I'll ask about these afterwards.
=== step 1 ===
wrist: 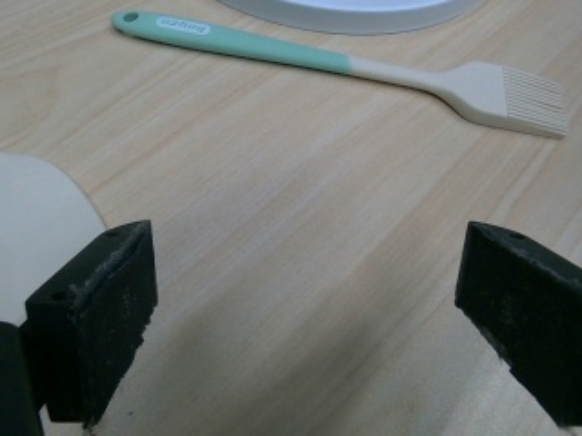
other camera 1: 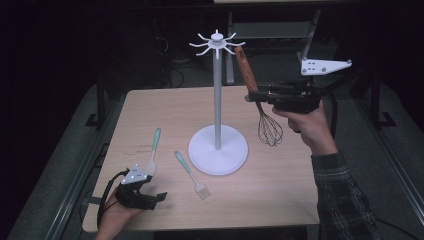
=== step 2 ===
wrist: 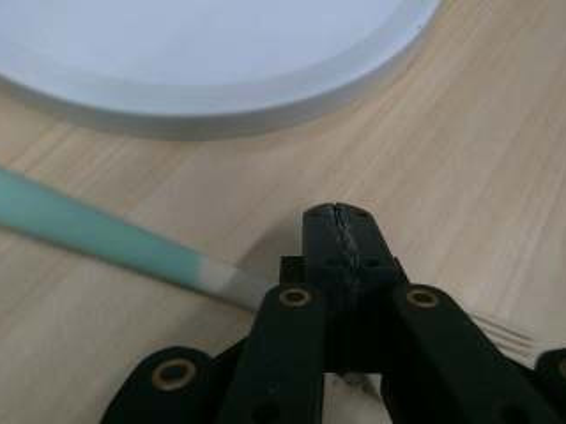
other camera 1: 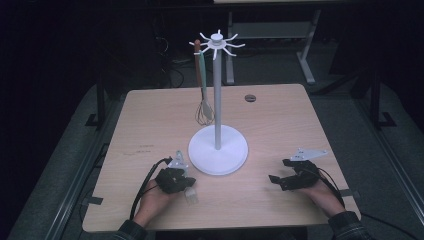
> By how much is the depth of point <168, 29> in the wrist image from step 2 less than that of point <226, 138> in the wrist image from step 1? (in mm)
27
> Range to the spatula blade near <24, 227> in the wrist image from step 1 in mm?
129
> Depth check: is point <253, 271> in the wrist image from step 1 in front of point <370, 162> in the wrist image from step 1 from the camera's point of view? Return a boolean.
True
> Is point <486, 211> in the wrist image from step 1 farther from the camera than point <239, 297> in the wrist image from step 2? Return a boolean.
True
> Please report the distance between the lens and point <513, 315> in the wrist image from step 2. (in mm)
113
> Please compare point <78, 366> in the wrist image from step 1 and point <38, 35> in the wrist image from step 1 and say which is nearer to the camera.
point <78, 366> in the wrist image from step 1
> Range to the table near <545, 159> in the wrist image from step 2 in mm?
134
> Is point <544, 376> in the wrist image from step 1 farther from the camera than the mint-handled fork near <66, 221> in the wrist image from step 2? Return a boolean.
False
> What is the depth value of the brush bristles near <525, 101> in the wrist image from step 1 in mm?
174
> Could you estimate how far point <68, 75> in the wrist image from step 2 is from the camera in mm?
118
